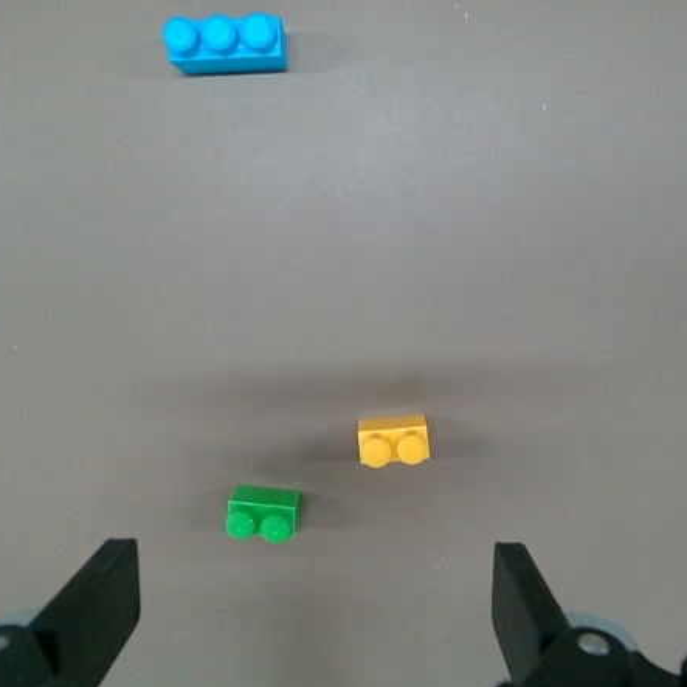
From this photo, how wide is the yellow block seen at <393, 442>? roughly 40 millimeters
From this photo, how wide is the green brick seen at <265, 512>? roughly 64 millimeters
What depth does the camera see the blue three-stud brick seen at <224, 42> at? roughly 473 millimeters
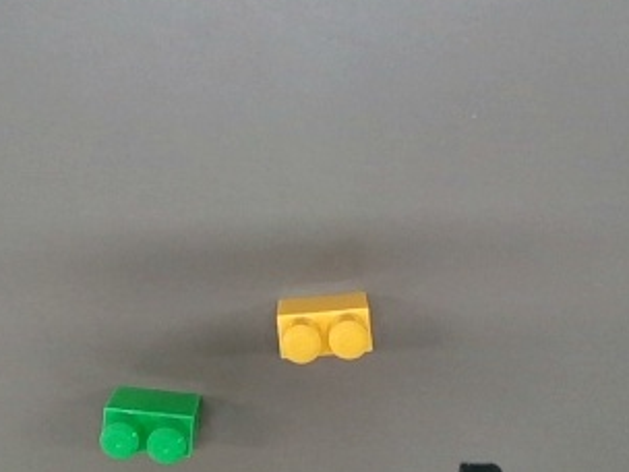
What depth does the camera see the yellow block seen at <327, 328> at? roughly 538 millimeters
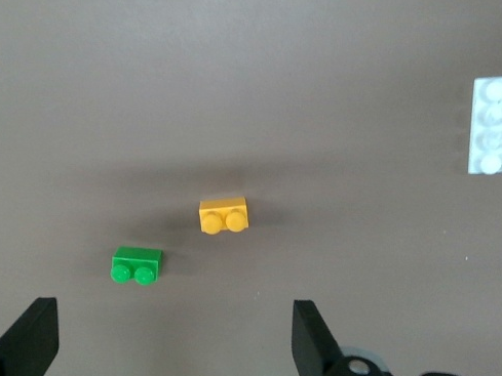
What depth does the camera see the green brick seen at <136, 264> at? roughly 522 millimeters
